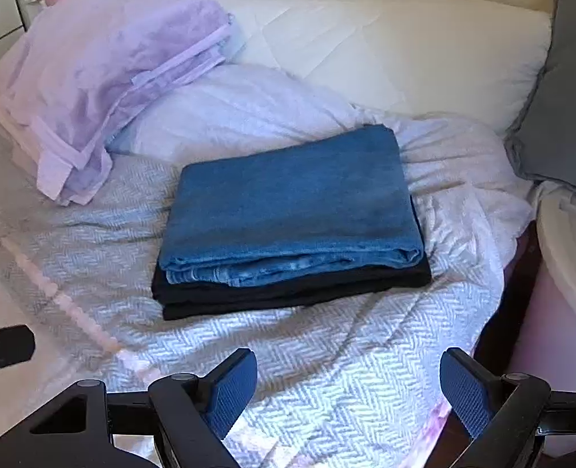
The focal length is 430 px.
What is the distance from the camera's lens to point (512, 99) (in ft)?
2.15

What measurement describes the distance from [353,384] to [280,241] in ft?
0.58

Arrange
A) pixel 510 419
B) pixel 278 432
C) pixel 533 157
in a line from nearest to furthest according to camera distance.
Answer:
pixel 510 419, pixel 278 432, pixel 533 157

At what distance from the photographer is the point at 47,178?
0.70 meters

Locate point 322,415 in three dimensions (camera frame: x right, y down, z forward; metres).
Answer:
(0.030, 0.171, 0.377)

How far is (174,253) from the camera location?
0.50 meters

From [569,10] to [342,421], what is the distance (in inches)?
26.77

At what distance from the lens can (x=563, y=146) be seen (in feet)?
1.82

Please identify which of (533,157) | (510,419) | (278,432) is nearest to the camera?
(510,419)

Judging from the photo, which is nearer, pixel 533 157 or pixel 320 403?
pixel 320 403

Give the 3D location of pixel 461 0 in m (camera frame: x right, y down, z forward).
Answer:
(0.304, -0.442, 0.658)

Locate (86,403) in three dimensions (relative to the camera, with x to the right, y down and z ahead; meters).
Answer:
(-0.045, 0.035, 0.079)

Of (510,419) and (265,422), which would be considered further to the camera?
(265,422)

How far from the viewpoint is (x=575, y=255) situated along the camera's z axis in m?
0.47

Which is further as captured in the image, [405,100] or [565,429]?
[405,100]

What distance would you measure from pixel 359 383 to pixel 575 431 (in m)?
0.34

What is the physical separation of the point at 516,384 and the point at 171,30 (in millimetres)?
888

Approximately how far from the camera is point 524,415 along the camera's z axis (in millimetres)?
68

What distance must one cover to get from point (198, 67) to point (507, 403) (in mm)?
869

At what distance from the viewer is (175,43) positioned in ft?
2.62

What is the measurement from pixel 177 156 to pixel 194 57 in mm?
228

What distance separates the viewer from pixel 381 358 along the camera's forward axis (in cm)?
40.0

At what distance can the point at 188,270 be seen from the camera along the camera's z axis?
49.9cm
